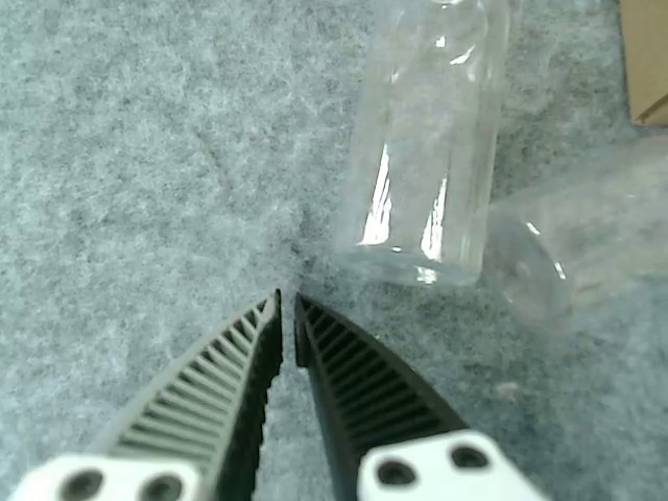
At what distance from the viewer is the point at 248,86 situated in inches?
6.23

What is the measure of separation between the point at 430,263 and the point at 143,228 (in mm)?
91

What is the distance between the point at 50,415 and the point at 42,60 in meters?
0.120

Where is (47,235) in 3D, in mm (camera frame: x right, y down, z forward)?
(-92, -6, 153)

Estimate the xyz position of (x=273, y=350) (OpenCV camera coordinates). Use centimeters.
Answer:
(-1.5, 2.4, 12.0)

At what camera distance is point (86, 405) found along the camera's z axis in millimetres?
142

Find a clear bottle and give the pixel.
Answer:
[428, 157]

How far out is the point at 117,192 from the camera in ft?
0.505

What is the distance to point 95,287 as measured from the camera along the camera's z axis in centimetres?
14.8

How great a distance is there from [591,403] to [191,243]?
12.7 centimetres

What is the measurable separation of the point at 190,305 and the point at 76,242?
0.043 metres

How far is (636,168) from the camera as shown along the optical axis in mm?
147

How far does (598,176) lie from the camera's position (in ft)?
0.481

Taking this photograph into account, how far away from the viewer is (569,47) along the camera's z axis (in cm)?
15.6

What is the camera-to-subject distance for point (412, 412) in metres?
0.087
